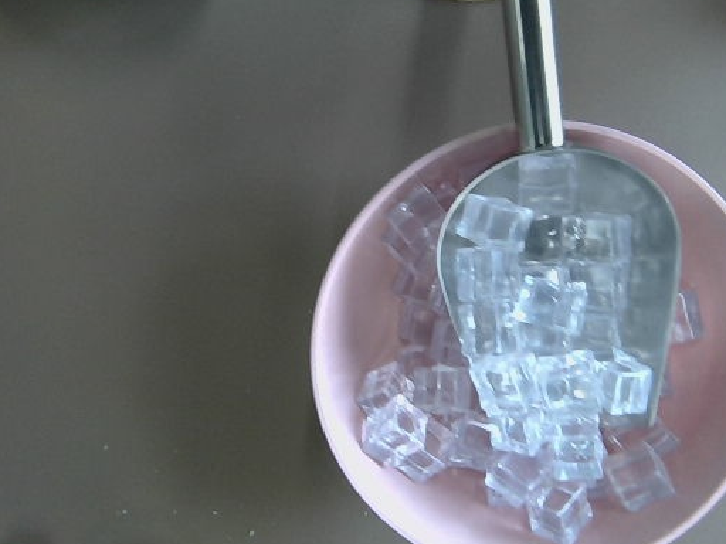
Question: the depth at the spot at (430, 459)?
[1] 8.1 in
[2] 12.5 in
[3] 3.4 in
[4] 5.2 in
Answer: 2

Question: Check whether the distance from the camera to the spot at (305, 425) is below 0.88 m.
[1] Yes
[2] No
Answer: 1

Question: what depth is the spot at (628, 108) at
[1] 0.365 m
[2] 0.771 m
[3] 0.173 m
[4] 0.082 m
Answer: 1

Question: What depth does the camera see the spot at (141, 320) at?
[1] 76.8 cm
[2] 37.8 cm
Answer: 2

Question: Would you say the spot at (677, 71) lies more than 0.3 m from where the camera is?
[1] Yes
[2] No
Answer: 1

